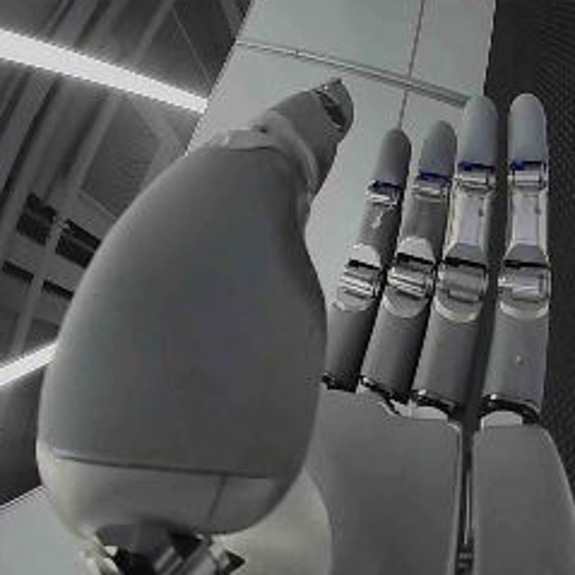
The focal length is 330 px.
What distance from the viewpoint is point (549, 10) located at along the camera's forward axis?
25.2 cm

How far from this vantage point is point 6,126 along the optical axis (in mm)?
1241

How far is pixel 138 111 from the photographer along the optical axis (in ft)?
7.784

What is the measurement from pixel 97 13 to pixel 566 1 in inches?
93.37

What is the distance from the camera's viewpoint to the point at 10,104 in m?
1.322

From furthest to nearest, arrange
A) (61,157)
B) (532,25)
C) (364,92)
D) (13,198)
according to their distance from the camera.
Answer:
(61,157), (13,198), (364,92), (532,25)

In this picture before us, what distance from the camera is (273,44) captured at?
1234mm

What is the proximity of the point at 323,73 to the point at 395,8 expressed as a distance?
41.4cm

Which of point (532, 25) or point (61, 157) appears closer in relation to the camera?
point (532, 25)

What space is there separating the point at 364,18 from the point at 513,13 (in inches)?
37.50

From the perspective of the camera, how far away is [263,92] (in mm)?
1204

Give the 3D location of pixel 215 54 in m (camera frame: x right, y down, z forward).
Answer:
(-0.786, -1.949, 2.971)

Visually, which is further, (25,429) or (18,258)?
(25,429)

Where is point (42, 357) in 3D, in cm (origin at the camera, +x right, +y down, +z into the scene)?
(-137.1, 38.4, 154.1)

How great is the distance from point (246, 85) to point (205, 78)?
7.103 ft

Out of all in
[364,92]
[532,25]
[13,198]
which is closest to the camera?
[532,25]

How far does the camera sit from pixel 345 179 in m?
1.098

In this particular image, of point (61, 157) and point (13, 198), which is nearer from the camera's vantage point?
point (13, 198)

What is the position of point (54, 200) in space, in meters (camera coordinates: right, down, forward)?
(-1.616, -0.400, 1.861)

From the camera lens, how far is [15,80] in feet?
4.097

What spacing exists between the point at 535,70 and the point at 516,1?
0.519 ft

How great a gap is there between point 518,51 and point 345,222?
75.0 centimetres

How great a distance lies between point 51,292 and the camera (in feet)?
6.797
